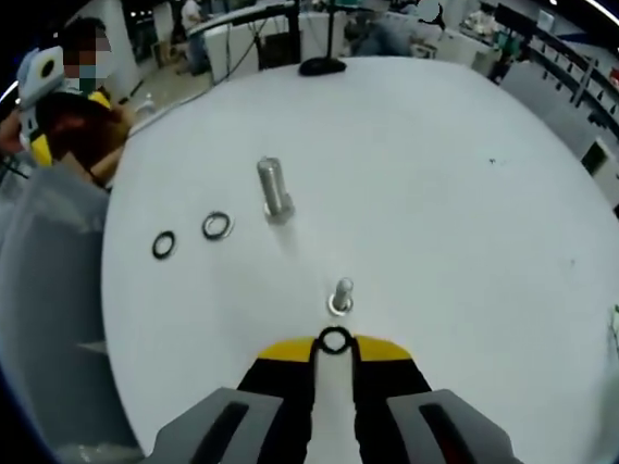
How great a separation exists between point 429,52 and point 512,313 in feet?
7.663

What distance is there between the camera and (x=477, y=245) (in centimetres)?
20.2

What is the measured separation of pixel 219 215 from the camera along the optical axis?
0.772 feet

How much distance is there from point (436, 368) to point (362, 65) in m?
0.632

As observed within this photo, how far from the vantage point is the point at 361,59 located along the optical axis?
507mm

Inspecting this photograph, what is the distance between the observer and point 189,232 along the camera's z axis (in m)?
0.227

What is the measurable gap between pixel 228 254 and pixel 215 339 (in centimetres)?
8.0

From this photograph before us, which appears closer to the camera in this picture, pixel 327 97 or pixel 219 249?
pixel 219 249

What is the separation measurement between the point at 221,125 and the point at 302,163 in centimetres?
17.8

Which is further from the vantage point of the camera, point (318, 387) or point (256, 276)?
point (256, 276)

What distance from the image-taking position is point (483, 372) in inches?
5.30

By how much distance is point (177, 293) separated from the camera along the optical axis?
192 millimetres

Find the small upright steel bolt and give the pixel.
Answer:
(342,293)

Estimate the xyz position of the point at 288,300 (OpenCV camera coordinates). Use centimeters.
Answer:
(-1.8, 5.7, 18.6)

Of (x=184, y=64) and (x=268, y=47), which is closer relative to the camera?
(x=268, y=47)

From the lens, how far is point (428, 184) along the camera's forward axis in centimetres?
24.6

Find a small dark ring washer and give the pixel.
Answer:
[334,328]

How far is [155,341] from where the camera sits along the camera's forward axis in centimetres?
16.6

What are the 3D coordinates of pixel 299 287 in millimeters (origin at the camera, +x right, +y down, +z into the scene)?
(-9, 47, 192)
